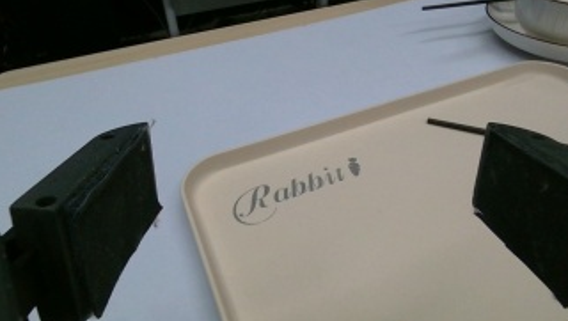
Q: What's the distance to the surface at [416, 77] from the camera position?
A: Depth: 39.5 centimeters.
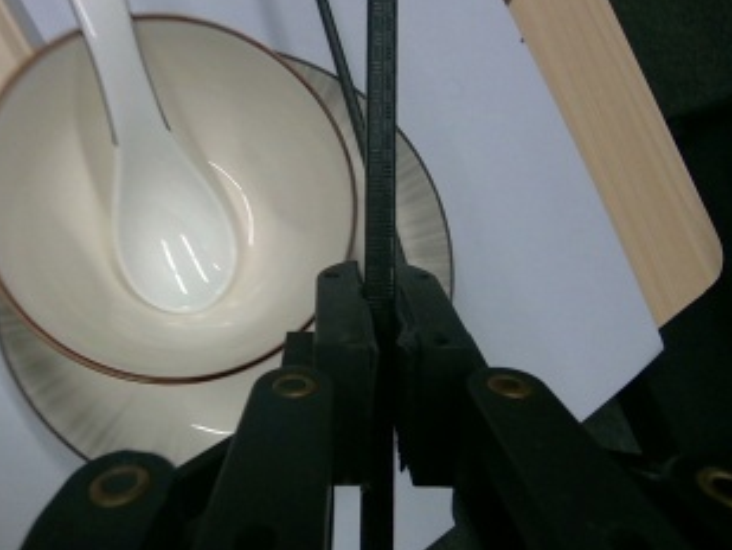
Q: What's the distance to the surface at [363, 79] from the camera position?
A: Depth: 25.9 centimeters.
